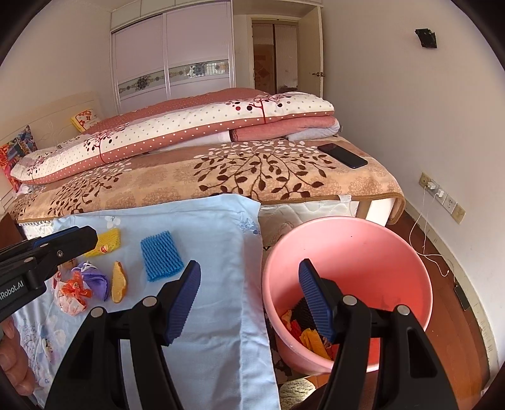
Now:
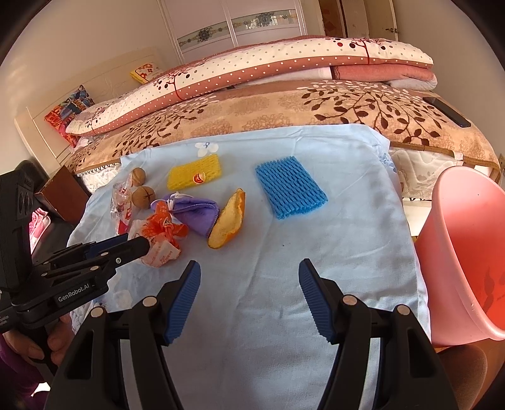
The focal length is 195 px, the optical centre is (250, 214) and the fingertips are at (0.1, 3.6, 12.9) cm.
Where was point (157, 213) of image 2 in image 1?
[73, 278]
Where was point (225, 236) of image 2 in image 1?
[120, 294]
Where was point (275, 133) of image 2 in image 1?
[160, 209]
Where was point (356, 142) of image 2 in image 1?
[221, 212]
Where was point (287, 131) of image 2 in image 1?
[169, 207]
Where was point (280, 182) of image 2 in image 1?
[154, 254]
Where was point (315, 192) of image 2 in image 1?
[175, 261]
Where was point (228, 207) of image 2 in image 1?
[115, 277]
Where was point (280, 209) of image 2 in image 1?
[150, 275]
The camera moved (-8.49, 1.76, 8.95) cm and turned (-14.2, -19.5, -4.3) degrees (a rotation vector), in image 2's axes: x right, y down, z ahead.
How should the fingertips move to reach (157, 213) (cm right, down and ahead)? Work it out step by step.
In image 1: (73, 278)
Lens distortion: too large to triangulate
Depth by eye ≈ 19.3 cm
Right of the camera ≈ -10.0 cm
Down from the camera ≈ -0.1 cm
From the fingertips = (right, down, depth) − fingertips = (-10.0, -0.1, 19.3) − (0.1, 3.6, 12.9) = (-10.1, -3.7, 6.4) cm
Between the fingers? no
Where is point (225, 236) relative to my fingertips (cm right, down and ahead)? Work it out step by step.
In image 1: (120, 294)
Lens distortion: too large to triangulate
Depth by eye ≈ 18.4 cm
Right of the camera = (x − centre x) × depth ÷ focal length = (225 − 250) × 18.4 ÷ 195 = -2.4 cm
Down from the camera = (y − centre y) × depth ÷ focal length = (236 − 214) × 18.4 ÷ 195 = 2.1 cm
From the fingertips = (right, down, depth) − fingertips = (-2.4, 2.1, 18.4) − (0.1, 3.6, 12.9) = (-2.5, -1.5, 5.5) cm
Between the fingers? no
